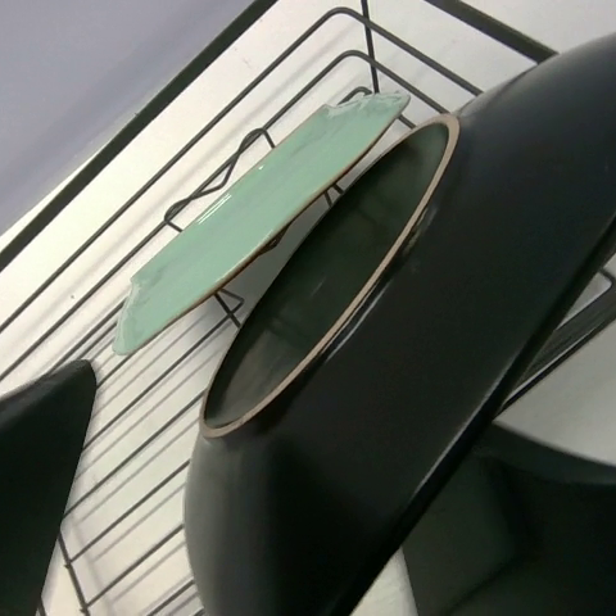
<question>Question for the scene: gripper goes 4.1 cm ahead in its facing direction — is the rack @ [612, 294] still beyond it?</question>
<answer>Yes</answer>
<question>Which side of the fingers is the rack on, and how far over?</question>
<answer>19.7 cm right</answer>
